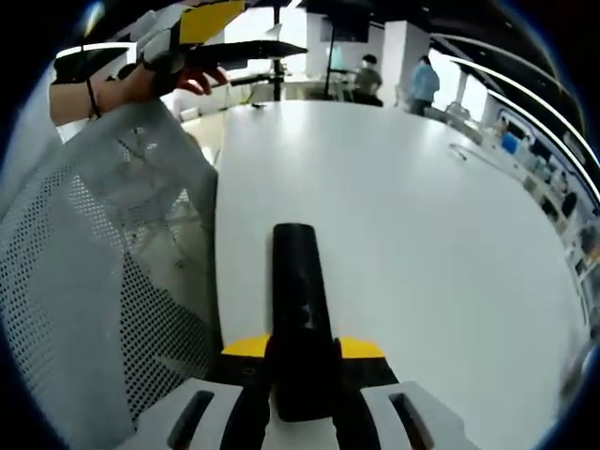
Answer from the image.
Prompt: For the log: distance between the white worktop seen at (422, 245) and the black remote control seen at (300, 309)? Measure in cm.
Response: It comes to 14.5 centimetres.

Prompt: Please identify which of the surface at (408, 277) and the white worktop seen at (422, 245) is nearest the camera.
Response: The surface at (408, 277), by the look of it.

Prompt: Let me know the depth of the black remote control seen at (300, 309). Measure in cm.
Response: 11.2 centimetres.

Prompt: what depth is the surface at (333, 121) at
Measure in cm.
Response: 42.0 centimetres.

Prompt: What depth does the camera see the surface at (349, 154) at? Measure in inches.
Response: Close to 11.6 inches.

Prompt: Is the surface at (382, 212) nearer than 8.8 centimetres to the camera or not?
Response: Nope.

